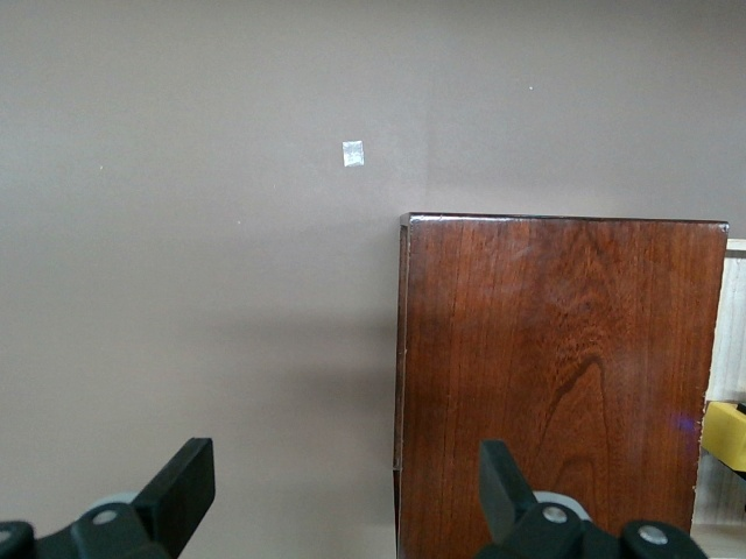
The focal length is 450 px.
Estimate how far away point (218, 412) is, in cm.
58.7
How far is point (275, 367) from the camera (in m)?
0.579
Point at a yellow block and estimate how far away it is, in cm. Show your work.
Position in the image: (724, 427)
Opposite edges: (723, 403), (723, 461)
Apparent span = 461 - 403 = 58 px
True span ≈ 5.6 cm
Distance from the camera = focal length * true span / apparent span = 450 * 5.6 / 58 = 43.4 cm
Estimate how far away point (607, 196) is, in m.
0.557
